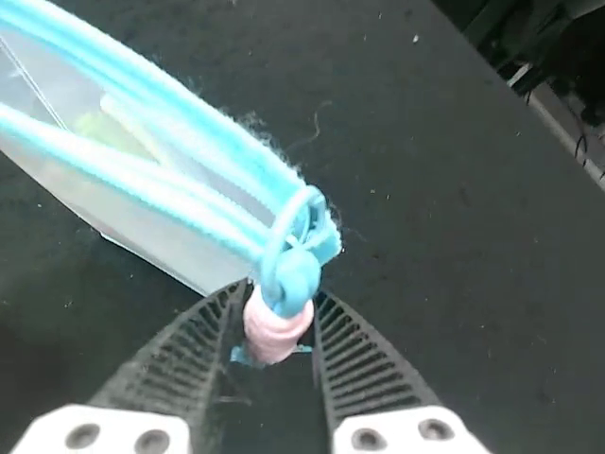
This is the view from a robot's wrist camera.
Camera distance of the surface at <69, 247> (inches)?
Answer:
11.2 in
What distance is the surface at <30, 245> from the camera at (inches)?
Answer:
11.0 in
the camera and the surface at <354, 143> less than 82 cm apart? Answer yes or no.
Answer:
yes
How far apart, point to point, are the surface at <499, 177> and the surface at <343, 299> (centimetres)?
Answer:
18.8 cm
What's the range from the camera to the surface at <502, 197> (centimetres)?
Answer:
38.0 cm
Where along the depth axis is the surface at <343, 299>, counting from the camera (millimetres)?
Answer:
318 mm
